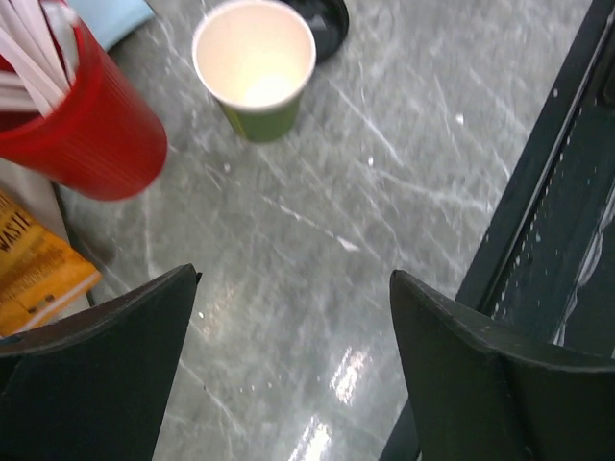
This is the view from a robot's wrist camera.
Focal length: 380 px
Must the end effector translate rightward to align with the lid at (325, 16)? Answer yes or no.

Yes

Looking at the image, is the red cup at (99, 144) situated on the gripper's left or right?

Left

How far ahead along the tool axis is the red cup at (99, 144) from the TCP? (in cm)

Approx. 13.7 centimeters

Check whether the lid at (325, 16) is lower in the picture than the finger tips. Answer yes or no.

No

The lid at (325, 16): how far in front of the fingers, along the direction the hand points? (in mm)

Approx. 345 millimeters

